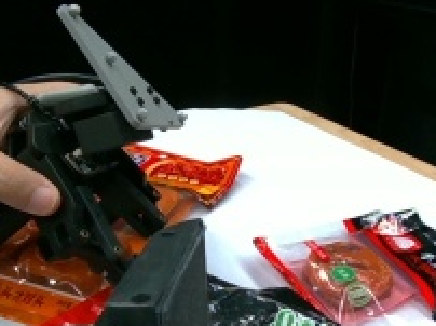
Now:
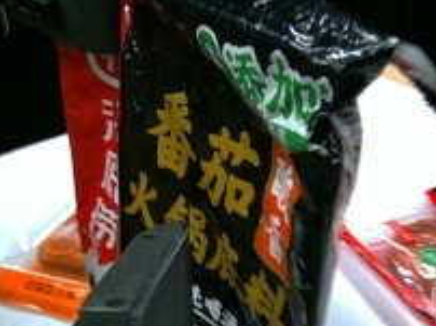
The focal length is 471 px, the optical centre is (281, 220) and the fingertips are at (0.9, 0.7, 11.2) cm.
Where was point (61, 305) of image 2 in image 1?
out of view
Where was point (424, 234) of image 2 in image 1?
[336, 254]
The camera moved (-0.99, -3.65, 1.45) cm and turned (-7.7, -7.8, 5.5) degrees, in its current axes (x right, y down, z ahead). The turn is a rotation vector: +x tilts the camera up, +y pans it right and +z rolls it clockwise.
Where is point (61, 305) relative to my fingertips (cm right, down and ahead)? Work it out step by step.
In image 1: out of view, so can't triangulate
Depth ≈ 32.1 cm
Right of the camera ≈ -15.1 cm
Down from the camera ≈ 5.9 cm
Offset = (right, down, depth) − fingertips = (-15.1, 5.9, 32.1) − (0.9, 0.7, 11.2) = (-16.0, 5.2, 20.9) cm
Between the fingers? no
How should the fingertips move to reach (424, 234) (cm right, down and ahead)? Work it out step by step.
In image 1: (336, 254)
Lens distortion: small
Corrected for the turn = (336, 254) rotated by (7.7, 7.8, -5.5) degrees = (403, 182)
Shift in y = 182 − 234 = -52 px
Pixels from centre = 182 − 220 = -38 px
Depth = (focal length × move down − pixels from centre × move ahead) ÷ shift = (471 × (-3.65) − (-38) × 1.45) ÷ (-52) = (-1719.15 − (-55.1)) ÷ (-52) = -1664.05 ÷ (-52) = 32.0 cm
Right of the camera = (x − centre x) × depth ÷ focal length = (424 − 281) × 32.0 ÷ 471 = 9.7 cm
Down from the camera = (y − centre y) × depth ÷ focal length = (234 − 220) × 32.0 ÷ 471 = 1.0 cm
Offset = (right, down, depth) − fingertips = (9.7, 1.0, 32.0) − (0.9, 0.7, 11.2) = (8.8, 0.3, 20.8) cm
Between the fingers? no
